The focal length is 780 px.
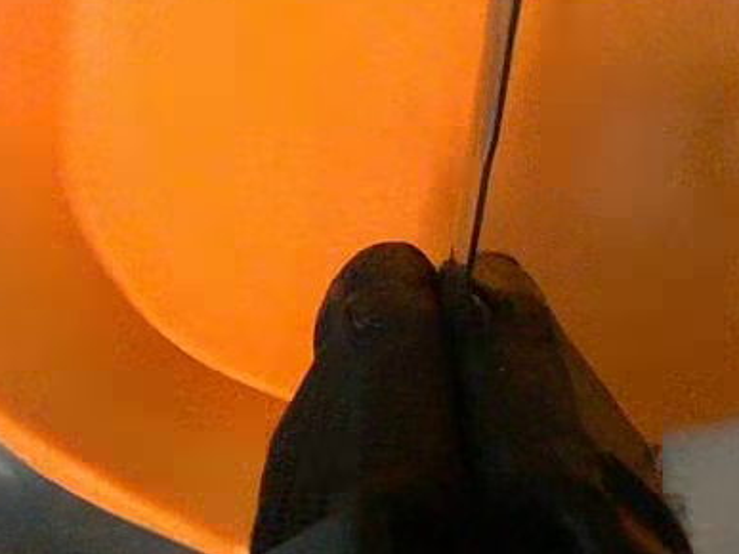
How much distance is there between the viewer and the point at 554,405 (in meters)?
0.066

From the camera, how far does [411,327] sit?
0.075 meters

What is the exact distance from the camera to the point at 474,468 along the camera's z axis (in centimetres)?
6.4

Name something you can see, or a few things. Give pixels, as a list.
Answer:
- thin metal utensil [499, 46]

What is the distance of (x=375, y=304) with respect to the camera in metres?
0.078

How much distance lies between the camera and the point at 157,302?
190mm

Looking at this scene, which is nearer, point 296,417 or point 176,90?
point 296,417

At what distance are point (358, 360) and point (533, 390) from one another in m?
0.016

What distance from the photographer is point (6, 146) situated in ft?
0.645

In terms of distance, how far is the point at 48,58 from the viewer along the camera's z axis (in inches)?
7.92

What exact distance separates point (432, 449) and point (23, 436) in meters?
0.138

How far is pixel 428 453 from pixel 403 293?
2.2 cm

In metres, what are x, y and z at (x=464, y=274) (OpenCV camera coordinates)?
(0.011, 0.000, 0.086)

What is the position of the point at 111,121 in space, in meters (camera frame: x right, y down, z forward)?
(-0.068, -0.041, 0.198)

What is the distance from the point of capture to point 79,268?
0.193 meters

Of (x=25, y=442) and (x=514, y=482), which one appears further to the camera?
(x=25, y=442)

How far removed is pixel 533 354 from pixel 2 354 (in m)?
0.150
